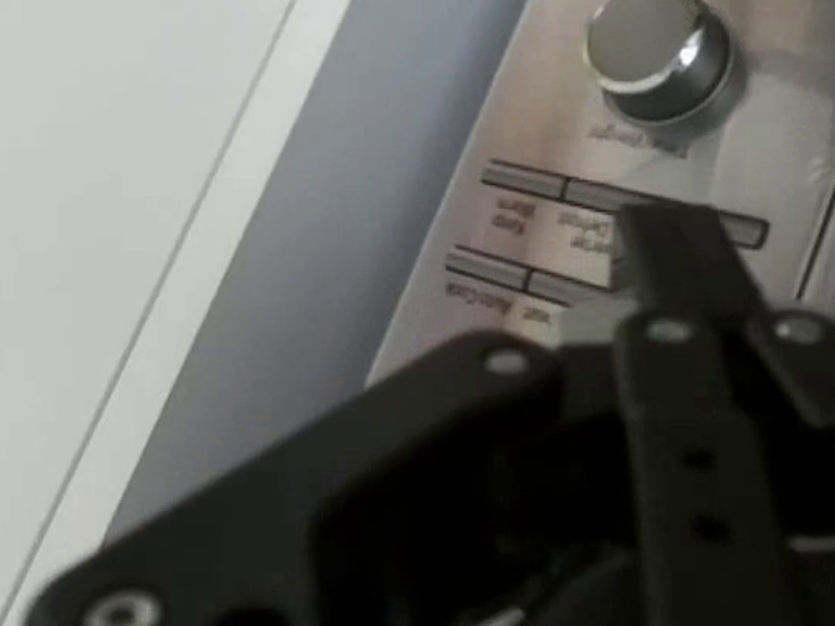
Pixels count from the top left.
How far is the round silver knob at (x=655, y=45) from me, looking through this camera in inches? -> 9.1 inches.
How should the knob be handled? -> Grip it gently around its rim and turn it slowly without pulling.
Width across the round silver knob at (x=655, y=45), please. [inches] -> 1.2 inches.
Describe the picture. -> A black robotic gripper reaches toward an appliance control panel with a round silver knob and rows of labelled buttons.
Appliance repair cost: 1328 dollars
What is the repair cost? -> The repair cost is 1328 dollars.
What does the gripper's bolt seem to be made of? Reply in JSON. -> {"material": "metal"}
